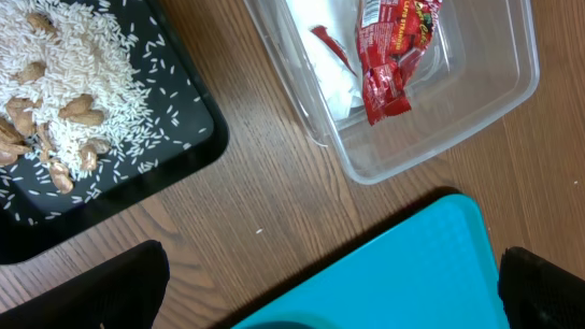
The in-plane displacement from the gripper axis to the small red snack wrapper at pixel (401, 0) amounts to 51 millimetres right and 49 millimetres up.
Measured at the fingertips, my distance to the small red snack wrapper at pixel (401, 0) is 227 millimetres.
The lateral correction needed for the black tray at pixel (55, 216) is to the left.
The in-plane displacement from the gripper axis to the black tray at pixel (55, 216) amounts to 222 millimetres left and 105 millimetres down.
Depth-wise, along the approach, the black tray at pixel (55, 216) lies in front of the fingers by 147 millimetres.
